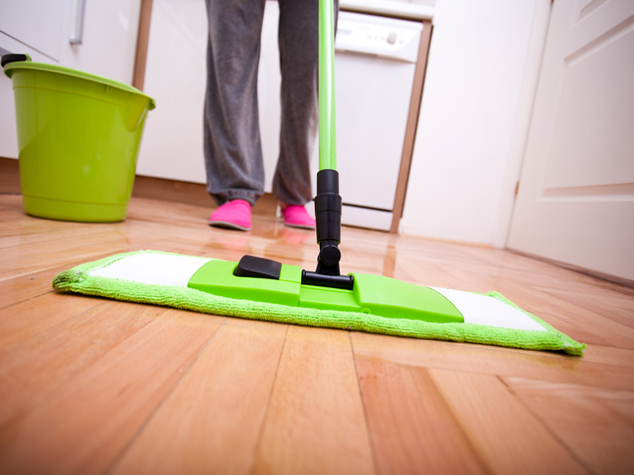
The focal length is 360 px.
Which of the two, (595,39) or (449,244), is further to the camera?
(449,244)

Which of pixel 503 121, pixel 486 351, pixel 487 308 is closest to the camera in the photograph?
pixel 486 351

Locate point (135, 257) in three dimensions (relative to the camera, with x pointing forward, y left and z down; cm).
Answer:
(43, 22, 2)

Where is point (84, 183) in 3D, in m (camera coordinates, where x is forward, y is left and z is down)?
(0.75, 0.50, -0.11)

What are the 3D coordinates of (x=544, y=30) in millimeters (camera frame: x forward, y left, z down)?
(1574, -974, -885)

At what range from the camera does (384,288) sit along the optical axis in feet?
1.32

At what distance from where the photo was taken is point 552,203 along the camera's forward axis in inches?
53.0

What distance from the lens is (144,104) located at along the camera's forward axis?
31.5 inches

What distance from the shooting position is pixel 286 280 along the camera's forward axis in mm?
396

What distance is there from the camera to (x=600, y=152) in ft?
3.77

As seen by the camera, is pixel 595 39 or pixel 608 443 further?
pixel 595 39

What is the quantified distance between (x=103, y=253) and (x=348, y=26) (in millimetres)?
1430

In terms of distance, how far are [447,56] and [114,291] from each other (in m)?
1.69

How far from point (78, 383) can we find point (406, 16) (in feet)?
5.81

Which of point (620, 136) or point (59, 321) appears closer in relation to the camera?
point (59, 321)

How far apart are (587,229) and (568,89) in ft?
1.91

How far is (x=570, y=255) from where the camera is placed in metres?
1.20

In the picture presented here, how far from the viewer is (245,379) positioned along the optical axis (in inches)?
9.5

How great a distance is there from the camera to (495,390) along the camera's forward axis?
0.27 m

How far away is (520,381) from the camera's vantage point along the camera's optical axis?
295 mm

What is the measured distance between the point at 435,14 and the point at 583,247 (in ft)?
3.62

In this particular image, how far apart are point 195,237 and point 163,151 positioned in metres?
1.00

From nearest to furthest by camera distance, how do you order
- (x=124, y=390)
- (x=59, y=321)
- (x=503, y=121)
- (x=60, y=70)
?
(x=124, y=390), (x=59, y=321), (x=60, y=70), (x=503, y=121)
